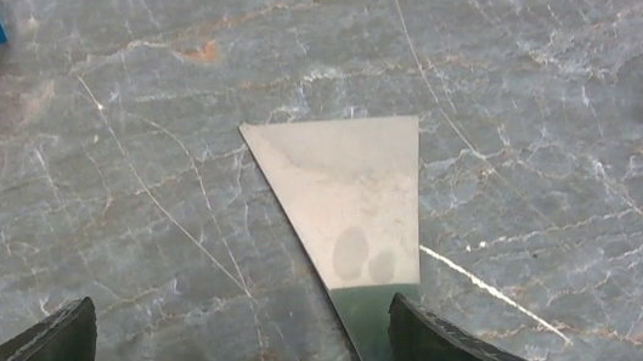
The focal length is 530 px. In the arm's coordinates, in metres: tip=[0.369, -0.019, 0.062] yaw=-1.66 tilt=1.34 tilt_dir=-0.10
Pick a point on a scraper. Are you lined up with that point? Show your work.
Scraper: at (339, 165)
Where the gripper would land if lowered straight down: (238, 356)
Error right in the image ≈ 0.043 m
Error up in the image ≈ 0.084 m
Image right, in the arm's axes = (cos(yaw), sin(yaw)) = (cos(-1.66), sin(-1.66)) = (-0.089, -0.996)
Image up, in the arm's axes = (-sin(yaw), cos(yaw)) = (0.996, -0.089)
Move = error right × image right + error up × image up = 0.043 × (-0.089, -0.996) + 0.084 × (0.996, -0.089) = (0.080, -0.050) m
Goal = tip + move = (0.369, -0.019) + (0.080, -0.050) = (0.449, -0.069) m
Length of the move = √(0.080² + (-0.050)²) = 0.094 m
Lined up (within 0.02 m)? 0.094 ≥ 0.02, so no
